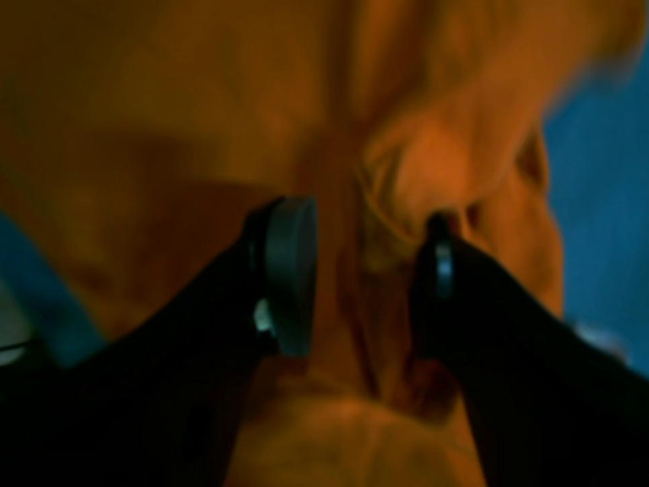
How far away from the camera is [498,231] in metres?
0.115

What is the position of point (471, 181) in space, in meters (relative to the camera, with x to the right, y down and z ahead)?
(0.046, -0.019, 0.113)

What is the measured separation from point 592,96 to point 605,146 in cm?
1.7

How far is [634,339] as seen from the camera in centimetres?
11.2

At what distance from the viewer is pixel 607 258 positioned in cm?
11.5

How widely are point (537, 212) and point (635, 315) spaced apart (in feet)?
0.154

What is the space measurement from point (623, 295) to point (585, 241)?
21 millimetres

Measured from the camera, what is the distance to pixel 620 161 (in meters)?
0.113

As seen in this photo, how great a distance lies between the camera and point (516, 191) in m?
0.113

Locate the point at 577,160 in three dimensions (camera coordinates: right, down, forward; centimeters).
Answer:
(8.6, -2.8, 11.8)

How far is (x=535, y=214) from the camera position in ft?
0.378

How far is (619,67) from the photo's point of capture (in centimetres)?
11.1

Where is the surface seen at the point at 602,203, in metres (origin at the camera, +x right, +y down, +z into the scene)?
(0.093, -0.013, 0.115)

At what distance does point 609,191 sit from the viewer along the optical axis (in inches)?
4.51

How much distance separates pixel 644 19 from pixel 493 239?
8.4cm

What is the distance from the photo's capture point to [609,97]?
113mm
